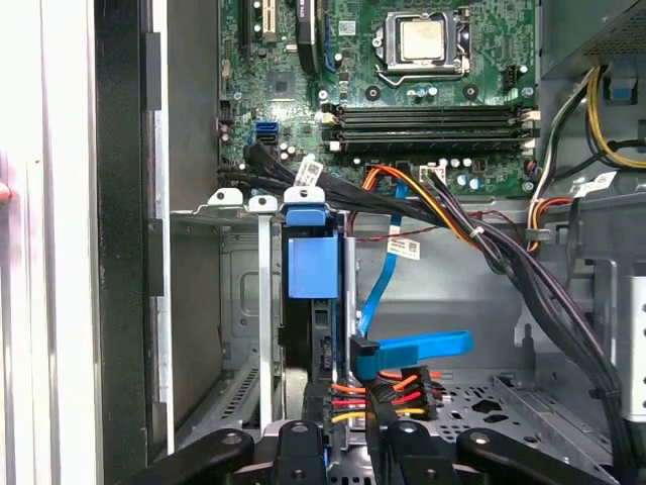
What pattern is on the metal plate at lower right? The metal plate is perforated with many small holes and some larger cutouts.
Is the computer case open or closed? The computer case is open, with its insides exposed.
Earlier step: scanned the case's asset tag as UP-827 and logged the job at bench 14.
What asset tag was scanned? The scanned asset tag was UP-827.
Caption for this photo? Robot gripper inside an open desktop computer
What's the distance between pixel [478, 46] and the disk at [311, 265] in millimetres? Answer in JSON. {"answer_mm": 247}
